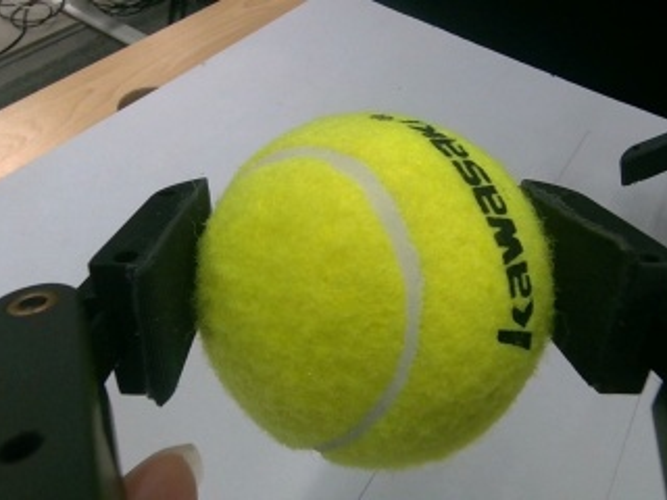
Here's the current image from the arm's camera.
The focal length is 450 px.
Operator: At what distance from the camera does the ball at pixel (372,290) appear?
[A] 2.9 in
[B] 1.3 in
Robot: A
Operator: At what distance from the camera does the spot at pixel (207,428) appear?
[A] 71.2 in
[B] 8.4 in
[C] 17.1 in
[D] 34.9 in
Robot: B
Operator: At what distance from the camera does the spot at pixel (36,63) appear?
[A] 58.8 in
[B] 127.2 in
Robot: A
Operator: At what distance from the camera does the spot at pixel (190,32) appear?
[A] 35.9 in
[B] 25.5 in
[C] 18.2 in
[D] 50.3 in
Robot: C
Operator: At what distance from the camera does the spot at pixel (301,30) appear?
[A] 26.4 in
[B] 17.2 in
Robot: B
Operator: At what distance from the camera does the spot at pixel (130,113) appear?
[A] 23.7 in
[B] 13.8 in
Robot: B
